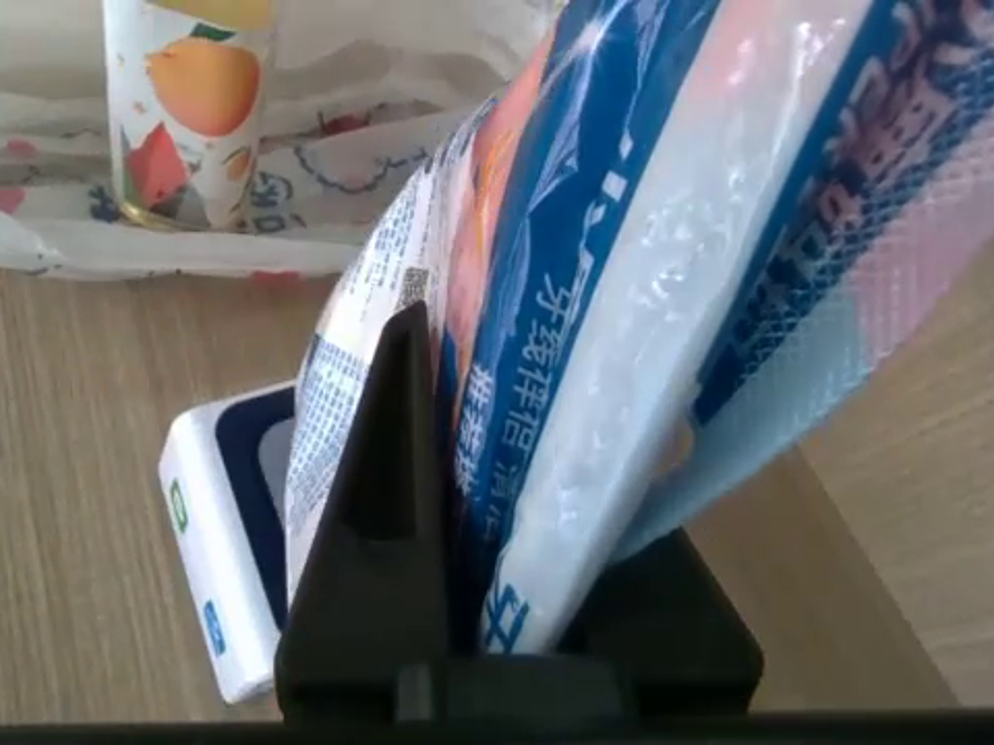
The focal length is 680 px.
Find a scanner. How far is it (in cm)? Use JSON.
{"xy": [230, 528], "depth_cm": 22.3}
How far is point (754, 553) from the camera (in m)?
0.368
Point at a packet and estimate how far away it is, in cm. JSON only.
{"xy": [655, 311], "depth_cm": 5.7}
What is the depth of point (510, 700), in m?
0.060
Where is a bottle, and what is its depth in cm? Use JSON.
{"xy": [191, 104], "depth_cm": 26.1}
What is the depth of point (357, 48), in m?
0.393
